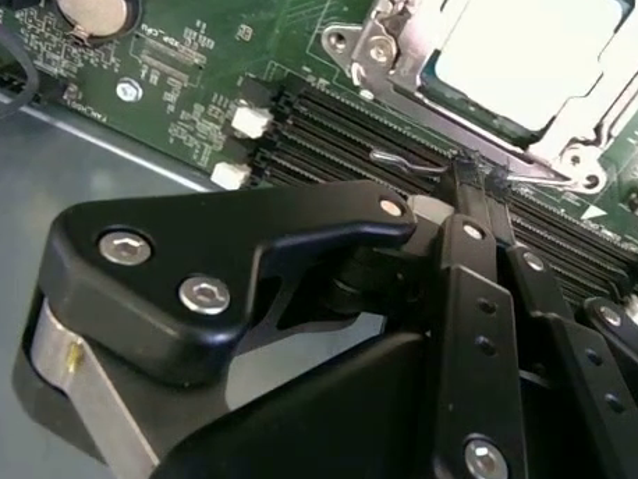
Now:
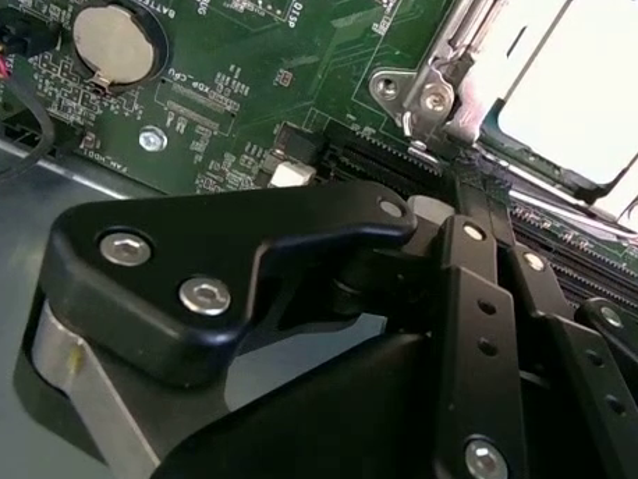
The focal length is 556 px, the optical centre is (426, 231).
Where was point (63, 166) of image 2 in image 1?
[48, 113]
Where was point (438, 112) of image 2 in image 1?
[382, 62]
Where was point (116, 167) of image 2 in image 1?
[97, 117]
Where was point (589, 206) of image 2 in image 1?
[525, 153]
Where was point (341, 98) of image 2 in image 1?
[297, 51]
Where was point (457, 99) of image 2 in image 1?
[399, 50]
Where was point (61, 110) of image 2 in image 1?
[46, 63]
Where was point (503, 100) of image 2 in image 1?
[439, 51]
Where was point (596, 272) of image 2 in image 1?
[537, 217]
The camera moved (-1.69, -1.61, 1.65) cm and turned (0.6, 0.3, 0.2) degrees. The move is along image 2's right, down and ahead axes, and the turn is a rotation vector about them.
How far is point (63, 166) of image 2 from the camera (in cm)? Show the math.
In image 1: (48, 113)
Lens distortion: small
Corrected for the turn = (48, 113) rotated by (-0.6, -0.3, -0.2) degrees = (44, 120)
Shift in y = 120 − 166 = -46 px
Pixels from centre = 120 − 231 = -111 px
Depth = (focal length × move down − pixels from centre × move ahead) ÷ shift = (556 × (-1.61) − (-111) × 1.65) ÷ (-46) = (-895.16 − (-183.15)) ÷ (-46) = -712.01 ÷ (-46) = 15.5 cm
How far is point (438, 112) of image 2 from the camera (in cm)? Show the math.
In image 1: (382, 62)
Lens distortion: small
Corrected for the turn = (382, 62) rotated by (-0.6, -0.3, -0.2) degrees = (379, 68)
Shift in x = 379 − 438 = -59 px
Pixels from centre = 379 − 426 = -47 px
Depth = (focal length × move right − pixels from centre × move ahead) ÷ shift = (556 × (-1.69) − (-47) × 1.65) ÷ (-59) = (-939.64 − (-77.55)) ÷ (-59) = -862.09 ÷ (-59) = 14.6 cm
